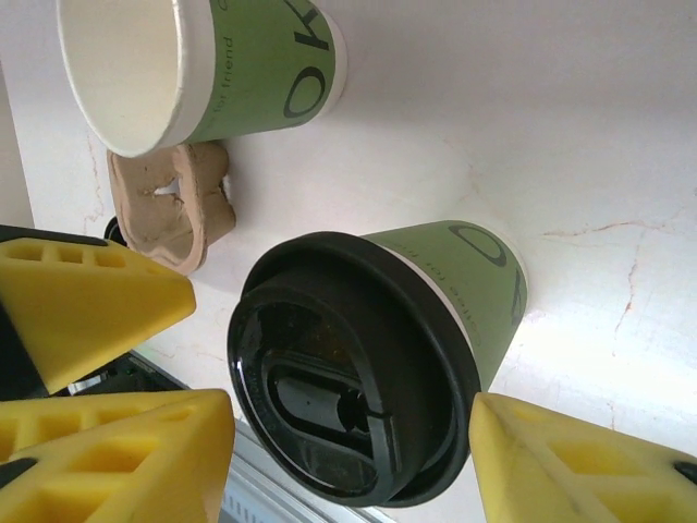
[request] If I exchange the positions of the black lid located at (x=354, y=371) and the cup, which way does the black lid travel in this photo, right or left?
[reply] Left.
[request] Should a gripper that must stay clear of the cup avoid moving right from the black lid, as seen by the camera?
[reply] No.
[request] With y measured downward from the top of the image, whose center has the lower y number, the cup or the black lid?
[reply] The cup.
